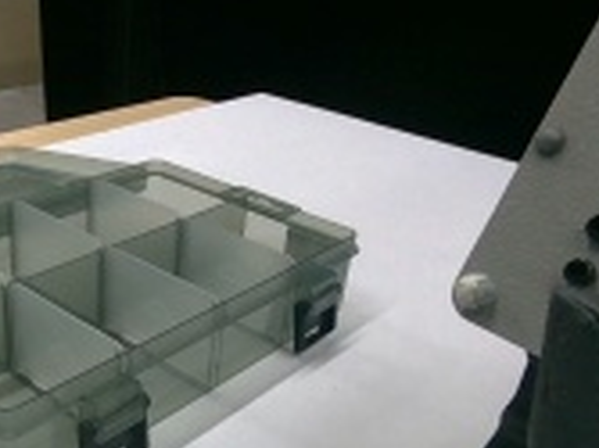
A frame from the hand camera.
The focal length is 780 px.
[request] Does the surface at (328, 148) fall at a range of less than 43 in from the camera? Yes or no?
[reply] Yes.
[request] Am I right that the surface at (457, 439) is closer to the camera than the surface at (159, 349), or not? Yes or no?
[reply] No.
[request] Who is nearer to the camera, the surface at (8, 55) or the surface at (245, 428)?
[reply] surface at (245, 428)
